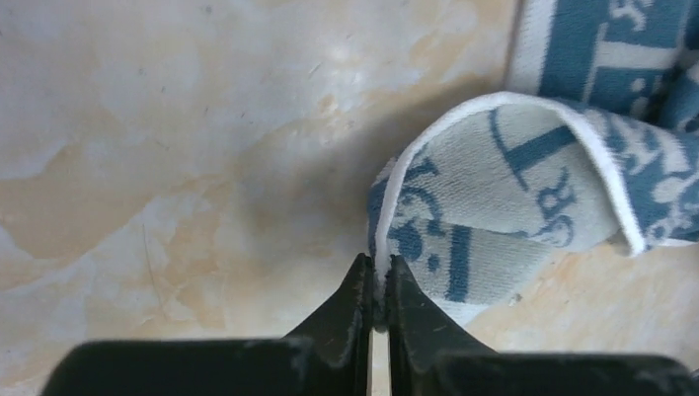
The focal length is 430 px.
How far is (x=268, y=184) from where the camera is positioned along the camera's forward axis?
0.141 metres

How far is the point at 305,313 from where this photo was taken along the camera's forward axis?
16.7cm

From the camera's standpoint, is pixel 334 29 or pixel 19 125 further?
pixel 334 29

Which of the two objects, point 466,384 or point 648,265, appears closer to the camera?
point 466,384

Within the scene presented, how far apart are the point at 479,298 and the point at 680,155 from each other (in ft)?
0.339

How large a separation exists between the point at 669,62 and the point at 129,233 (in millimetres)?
234

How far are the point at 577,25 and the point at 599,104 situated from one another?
0.038 meters

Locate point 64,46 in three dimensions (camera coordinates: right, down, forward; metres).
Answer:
(-0.068, -0.036, 0.107)

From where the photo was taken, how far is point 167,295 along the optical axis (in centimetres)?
14.1

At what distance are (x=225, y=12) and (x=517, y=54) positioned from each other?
0.108 meters

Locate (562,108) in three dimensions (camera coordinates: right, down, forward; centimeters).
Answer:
(7.9, -3.4, 15.4)

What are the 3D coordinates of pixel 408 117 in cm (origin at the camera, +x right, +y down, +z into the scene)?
(2.1, -2.9, 15.3)

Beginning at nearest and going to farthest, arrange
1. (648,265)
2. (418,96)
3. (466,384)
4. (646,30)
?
(466,384)
(418,96)
(646,30)
(648,265)

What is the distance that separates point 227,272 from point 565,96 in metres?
0.152

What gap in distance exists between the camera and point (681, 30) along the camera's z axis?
0.185m

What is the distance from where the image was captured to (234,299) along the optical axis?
152mm

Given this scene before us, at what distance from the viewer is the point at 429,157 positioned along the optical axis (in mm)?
148

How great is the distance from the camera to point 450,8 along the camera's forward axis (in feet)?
0.474

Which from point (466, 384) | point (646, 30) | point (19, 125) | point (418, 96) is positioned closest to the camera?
point (466, 384)

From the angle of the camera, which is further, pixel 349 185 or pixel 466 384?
pixel 349 185

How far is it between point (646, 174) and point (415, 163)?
0.328 ft

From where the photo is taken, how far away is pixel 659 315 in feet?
1.016

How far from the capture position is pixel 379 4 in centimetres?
13.4
